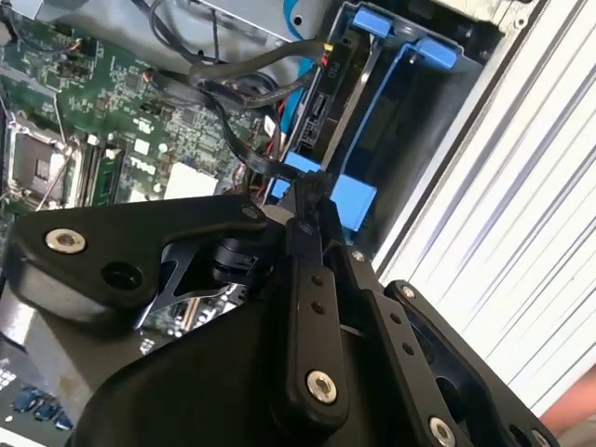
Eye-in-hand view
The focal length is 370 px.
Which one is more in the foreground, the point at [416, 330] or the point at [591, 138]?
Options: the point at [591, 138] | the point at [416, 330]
the point at [416, 330]
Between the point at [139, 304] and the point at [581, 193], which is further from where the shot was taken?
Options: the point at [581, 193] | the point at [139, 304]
the point at [581, 193]
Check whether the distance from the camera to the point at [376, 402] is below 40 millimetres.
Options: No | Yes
No
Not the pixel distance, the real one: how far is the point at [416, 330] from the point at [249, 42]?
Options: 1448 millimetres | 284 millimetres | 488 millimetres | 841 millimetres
284 millimetres
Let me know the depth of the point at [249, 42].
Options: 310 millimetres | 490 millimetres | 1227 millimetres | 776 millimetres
310 millimetres
